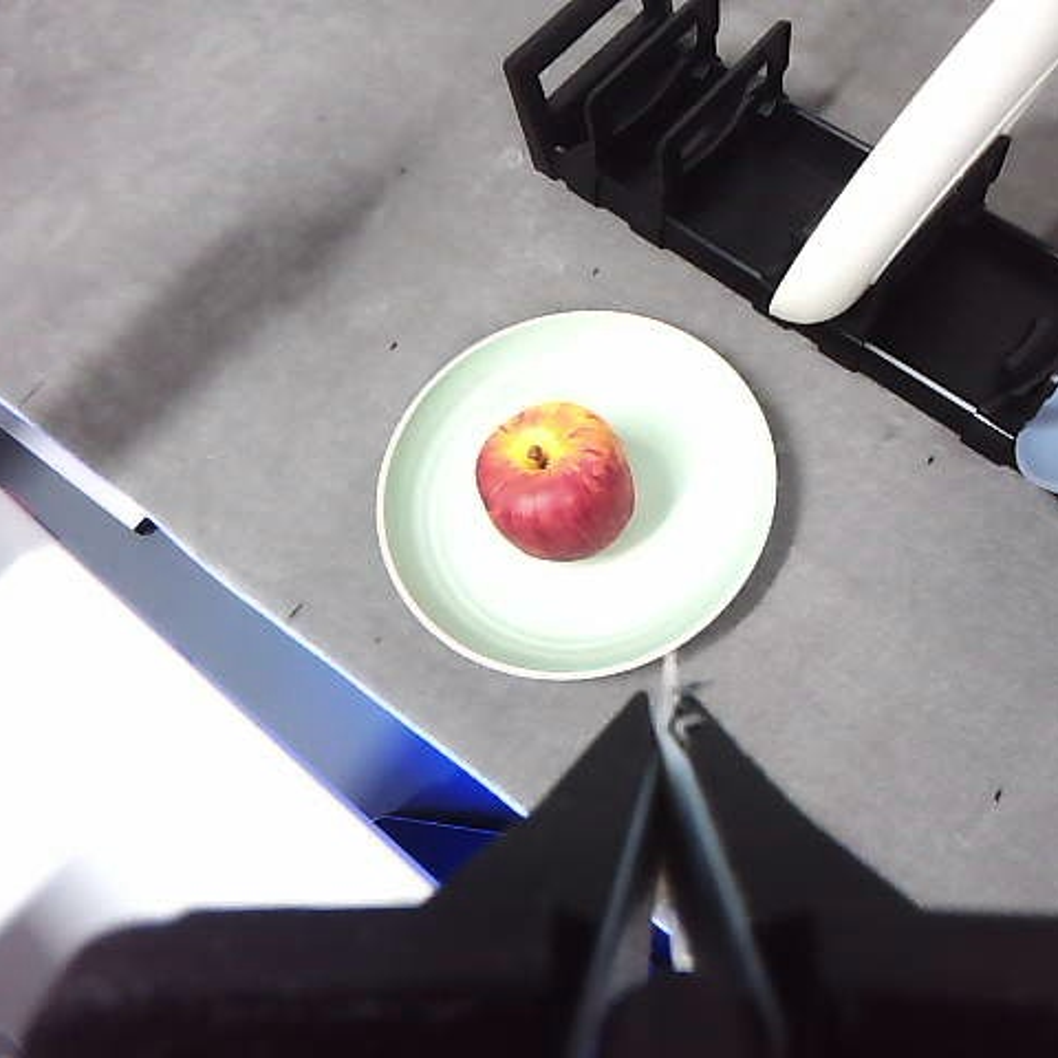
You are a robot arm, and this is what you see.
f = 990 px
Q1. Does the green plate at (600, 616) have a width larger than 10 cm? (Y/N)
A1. Y

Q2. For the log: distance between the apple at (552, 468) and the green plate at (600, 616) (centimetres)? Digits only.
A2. 8

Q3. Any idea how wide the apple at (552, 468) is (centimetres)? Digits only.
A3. 7

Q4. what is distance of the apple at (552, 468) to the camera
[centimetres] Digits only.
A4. 45

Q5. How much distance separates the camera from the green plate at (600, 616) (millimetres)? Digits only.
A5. 483

